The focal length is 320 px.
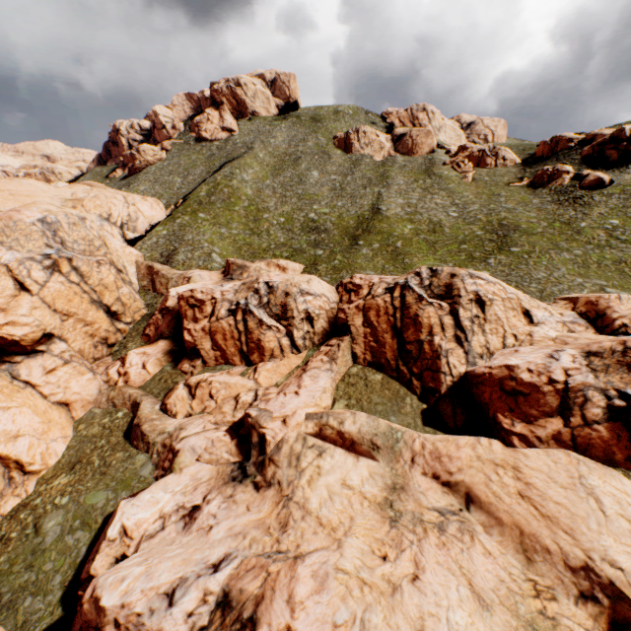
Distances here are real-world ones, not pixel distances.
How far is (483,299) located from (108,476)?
33510mm

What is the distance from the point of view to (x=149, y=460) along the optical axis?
2439cm

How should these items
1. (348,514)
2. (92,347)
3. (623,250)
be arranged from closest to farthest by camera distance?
1. (348,514)
2. (92,347)
3. (623,250)

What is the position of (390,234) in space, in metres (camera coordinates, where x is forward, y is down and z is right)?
(49.34, -12.72, 11.80)

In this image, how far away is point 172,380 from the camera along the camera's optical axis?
3184 cm

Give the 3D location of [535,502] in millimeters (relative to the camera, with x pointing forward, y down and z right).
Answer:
(16594, 9827, 11590)

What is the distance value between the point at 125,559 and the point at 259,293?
22.8 metres

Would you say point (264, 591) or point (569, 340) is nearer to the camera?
point (264, 591)

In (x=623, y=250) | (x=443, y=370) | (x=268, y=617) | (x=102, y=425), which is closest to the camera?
(x=268, y=617)

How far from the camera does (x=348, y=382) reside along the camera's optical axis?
2814 centimetres

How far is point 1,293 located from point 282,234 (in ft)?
125

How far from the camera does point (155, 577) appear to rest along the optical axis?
13930 millimetres

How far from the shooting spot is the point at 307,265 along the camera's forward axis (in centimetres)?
4722

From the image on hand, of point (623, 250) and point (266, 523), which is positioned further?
point (623, 250)

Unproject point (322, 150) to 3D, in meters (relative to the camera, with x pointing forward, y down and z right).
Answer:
(79.50, -41.61, 1.86)

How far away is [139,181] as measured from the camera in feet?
259

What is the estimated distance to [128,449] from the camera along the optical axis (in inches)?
1009

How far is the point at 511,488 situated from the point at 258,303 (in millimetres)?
25002

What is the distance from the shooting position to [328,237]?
52.8m

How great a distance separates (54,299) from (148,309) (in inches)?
481

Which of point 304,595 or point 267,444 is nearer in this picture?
point 304,595

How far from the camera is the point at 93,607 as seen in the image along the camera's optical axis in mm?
13312

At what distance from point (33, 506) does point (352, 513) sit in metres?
23.4
